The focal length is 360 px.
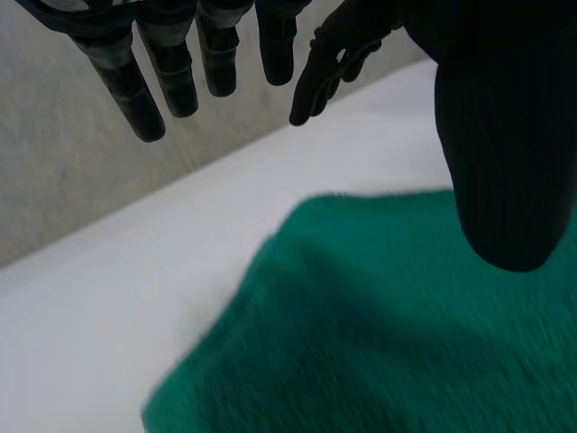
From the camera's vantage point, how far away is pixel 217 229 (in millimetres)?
412

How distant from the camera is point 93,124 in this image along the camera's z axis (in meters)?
0.633

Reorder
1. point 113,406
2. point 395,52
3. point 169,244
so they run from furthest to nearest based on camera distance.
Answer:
1. point 395,52
2. point 169,244
3. point 113,406

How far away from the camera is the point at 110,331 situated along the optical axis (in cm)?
30.7

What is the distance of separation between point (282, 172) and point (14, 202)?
0.478 meters

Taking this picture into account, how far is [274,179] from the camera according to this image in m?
0.489

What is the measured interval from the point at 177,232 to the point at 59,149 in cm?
34.2

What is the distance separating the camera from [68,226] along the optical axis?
0.653m

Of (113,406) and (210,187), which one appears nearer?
(113,406)

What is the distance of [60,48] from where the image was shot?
1.916 ft

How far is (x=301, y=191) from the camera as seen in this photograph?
1.377 feet

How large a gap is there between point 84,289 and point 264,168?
0.975ft

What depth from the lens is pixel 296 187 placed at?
0.437 m

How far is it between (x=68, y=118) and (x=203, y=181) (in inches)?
10.18

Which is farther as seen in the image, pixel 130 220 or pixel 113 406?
pixel 130 220

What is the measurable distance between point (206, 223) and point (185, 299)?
147 mm

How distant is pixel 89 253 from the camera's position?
0.510 m

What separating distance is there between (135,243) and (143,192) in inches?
10.09

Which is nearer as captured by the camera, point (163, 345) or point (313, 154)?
point (163, 345)

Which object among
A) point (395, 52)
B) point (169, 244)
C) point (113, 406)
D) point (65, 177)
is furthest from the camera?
point (395, 52)

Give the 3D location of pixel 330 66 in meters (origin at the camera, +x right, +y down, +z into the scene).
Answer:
(0.022, -0.081, 0.187)

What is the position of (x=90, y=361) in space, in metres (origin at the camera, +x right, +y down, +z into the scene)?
(-0.159, 0.114, 0.281)

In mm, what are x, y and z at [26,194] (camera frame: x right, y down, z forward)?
(-459, -44, 612)
